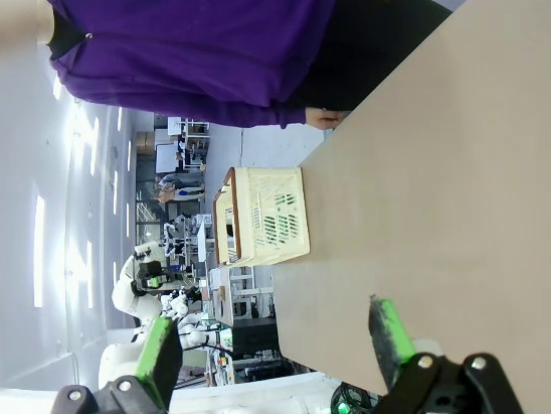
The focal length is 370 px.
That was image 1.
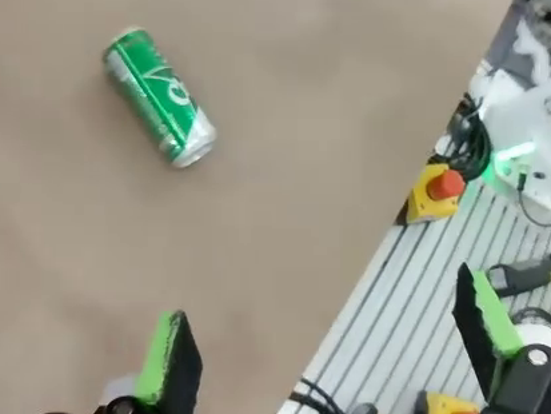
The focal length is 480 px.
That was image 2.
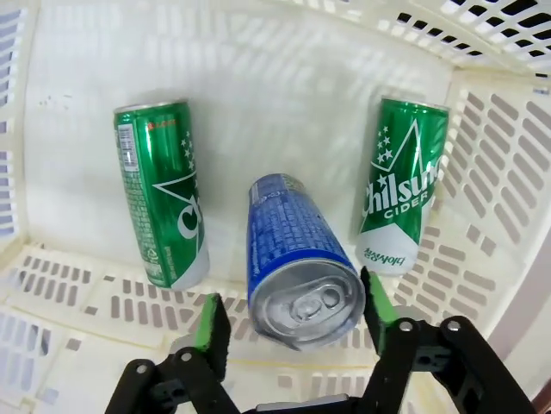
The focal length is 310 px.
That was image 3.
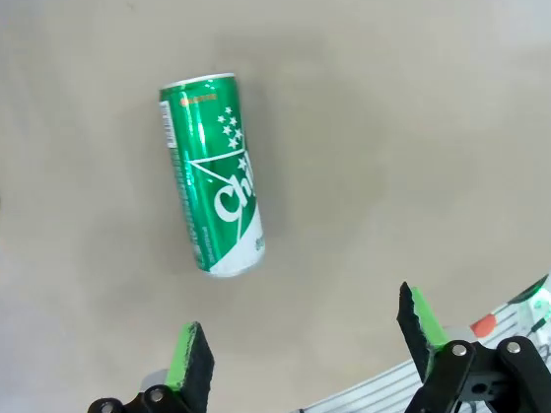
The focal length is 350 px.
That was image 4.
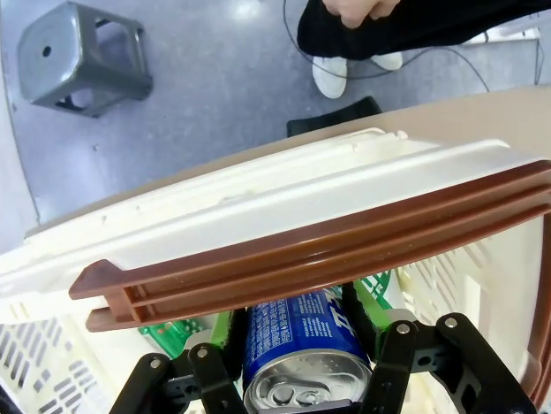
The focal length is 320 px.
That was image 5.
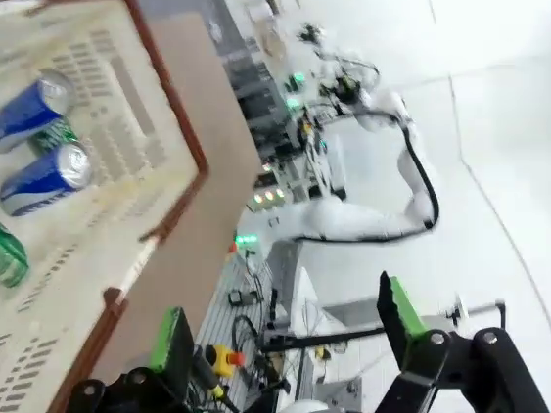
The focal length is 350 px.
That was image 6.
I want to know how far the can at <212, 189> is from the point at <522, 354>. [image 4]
18.6 cm

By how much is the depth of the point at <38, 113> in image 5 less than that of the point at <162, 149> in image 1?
381.5 cm

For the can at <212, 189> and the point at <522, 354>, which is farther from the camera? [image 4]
The can at <212, 189>

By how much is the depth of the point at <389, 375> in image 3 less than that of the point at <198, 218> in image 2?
38.4 cm

